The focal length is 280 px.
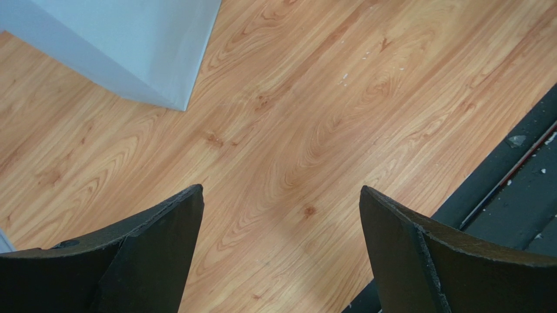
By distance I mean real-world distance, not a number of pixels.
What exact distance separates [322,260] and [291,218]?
66 millimetres

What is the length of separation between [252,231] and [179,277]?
0.27 metres

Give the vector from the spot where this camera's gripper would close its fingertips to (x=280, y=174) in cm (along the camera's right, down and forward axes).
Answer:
(-0.3, 0.2, 24.3)

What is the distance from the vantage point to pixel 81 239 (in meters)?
0.08

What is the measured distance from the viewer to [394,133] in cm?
38.4

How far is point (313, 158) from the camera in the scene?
1.281 ft

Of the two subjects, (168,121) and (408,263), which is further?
(168,121)

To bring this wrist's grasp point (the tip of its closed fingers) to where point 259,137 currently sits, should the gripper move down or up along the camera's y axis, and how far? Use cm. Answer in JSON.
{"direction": "up", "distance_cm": 5.0}

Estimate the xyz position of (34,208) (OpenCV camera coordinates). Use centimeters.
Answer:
(-37.6, 7.5, 42.4)

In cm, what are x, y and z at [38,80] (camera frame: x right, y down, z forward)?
(-40.4, -13.0, 46.2)

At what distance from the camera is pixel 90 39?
0.796ft

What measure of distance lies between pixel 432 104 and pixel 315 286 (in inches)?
11.44

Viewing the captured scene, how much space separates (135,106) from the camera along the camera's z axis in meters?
0.43

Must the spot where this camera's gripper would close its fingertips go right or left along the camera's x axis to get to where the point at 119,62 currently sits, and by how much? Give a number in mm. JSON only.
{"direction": "left", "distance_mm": 161}

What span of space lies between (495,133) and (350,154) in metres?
0.19

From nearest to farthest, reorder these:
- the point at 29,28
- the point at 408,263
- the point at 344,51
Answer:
the point at 408,263, the point at 29,28, the point at 344,51

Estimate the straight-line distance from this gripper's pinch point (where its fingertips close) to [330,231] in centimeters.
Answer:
24.4

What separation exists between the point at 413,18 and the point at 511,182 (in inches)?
10.33

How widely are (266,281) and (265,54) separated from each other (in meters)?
0.32

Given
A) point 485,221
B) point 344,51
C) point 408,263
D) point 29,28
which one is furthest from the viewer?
point 344,51

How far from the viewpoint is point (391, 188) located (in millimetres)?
373

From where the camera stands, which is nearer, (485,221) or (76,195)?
(485,221)

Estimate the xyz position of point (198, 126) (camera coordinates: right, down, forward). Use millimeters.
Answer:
(-124, -48, 417)

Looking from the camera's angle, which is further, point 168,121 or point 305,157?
point 168,121

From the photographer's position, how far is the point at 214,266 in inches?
14.97

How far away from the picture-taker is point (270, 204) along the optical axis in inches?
15.21

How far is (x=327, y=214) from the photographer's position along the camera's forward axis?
1.233ft
